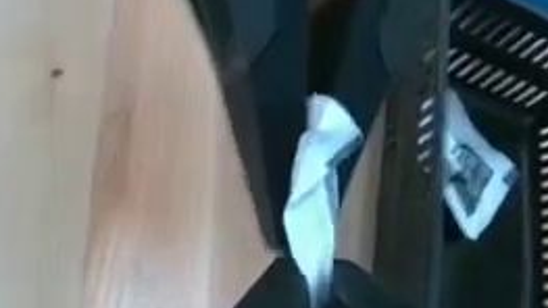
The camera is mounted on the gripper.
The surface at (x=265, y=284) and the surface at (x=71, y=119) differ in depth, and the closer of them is the surface at (x=265, y=284).
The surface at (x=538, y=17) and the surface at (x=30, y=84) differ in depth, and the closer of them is the surface at (x=30, y=84).
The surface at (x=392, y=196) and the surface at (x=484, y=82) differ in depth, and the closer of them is the surface at (x=392, y=196).
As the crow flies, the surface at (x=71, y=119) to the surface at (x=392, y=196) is 12.1 cm.
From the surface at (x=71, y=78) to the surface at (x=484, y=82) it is 18.5 cm.
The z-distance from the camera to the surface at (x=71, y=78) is 23.1 cm.
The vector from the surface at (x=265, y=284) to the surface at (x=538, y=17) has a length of 22.6 cm.
